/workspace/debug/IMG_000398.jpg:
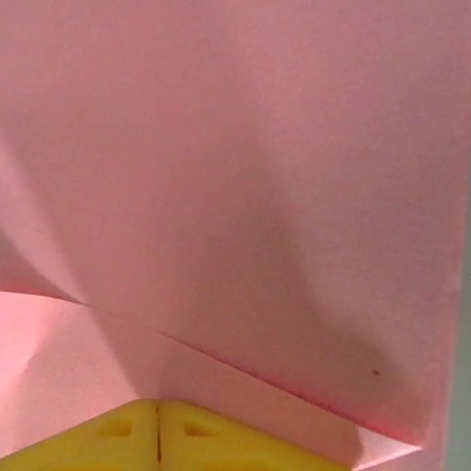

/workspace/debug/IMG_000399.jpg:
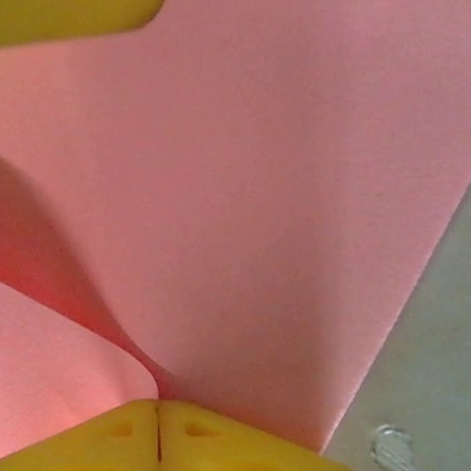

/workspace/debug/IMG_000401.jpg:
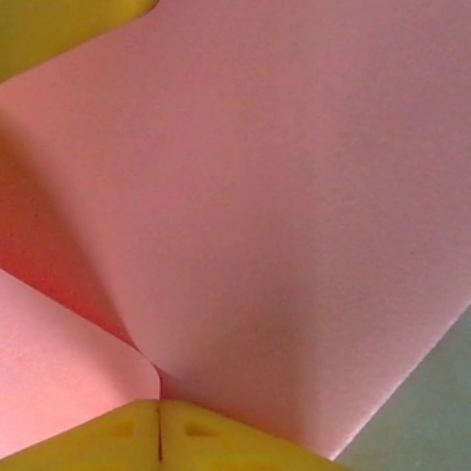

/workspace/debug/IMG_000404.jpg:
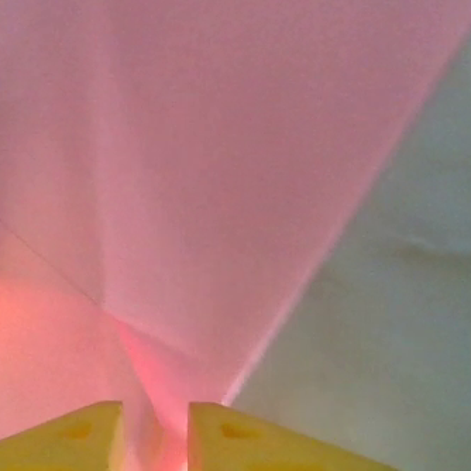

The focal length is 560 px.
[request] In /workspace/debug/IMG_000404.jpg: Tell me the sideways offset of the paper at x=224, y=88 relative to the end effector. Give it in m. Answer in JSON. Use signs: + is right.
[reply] {"right_m": 0.011}
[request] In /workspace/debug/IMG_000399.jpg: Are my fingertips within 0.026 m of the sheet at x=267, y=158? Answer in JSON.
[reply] {"value": false}
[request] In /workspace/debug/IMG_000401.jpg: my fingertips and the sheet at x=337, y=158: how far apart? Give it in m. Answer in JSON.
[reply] {"value_m": 0.053}
